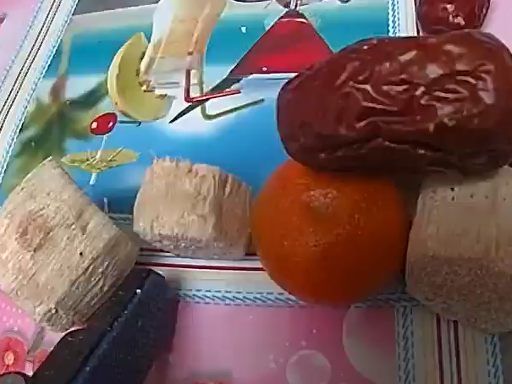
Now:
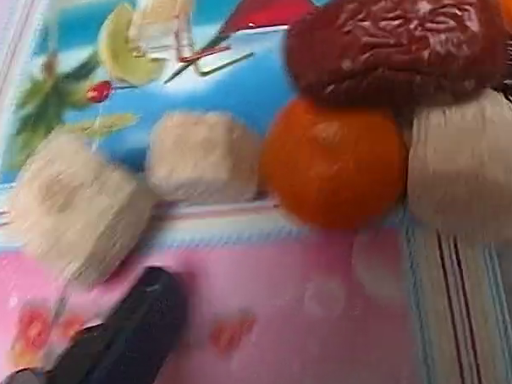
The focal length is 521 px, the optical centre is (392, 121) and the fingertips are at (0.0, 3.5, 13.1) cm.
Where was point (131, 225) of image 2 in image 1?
[111, 271]
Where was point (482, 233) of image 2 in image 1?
[485, 319]
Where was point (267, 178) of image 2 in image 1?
[255, 239]
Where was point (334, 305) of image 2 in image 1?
[317, 380]
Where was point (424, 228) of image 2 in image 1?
[422, 309]
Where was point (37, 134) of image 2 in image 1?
[36, 159]
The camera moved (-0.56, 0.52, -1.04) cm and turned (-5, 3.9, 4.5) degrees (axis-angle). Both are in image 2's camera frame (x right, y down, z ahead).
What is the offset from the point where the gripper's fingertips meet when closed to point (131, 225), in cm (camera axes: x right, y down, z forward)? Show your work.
Match in image 1: (111, 271)
Lens distortion: too large to triangulate
Depth by eye ≈ 10.6 cm
Right of the camera ≈ -5.9 cm
Down from the camera ≈ 2.4 cm
From the fingertips = (right, down, depth) - fingertips = (-5.9, 2.4, 10.6) - (0.0, 3.5, 13.1) = (-5.9, -1.1, -2.5) cm
Is that point where the fingertips would close? no
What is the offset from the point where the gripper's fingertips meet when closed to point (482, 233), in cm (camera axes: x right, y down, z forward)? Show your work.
Match in image 1: (485, 319)
Lens distortion: too large to triangulate
Depth by eye ≈ 11.3 cm
Right of the camera = (x - centre x) · depth / focal length = (482 - 392) · 11.3 / 521 = 2.0 cm
Down from the camera = (y - centre y) · depth / focal length = (233 - 121) · 11.3 / 521 = 2.4 cm
From the fingertips = (right, down, depth) - fingertips = (2.0, 2.4, 11.3) - (0.0, 3.5, 13.1) = (2.0, -1.1, -1.8) cm
Is that point where the fingertips would close? maybe
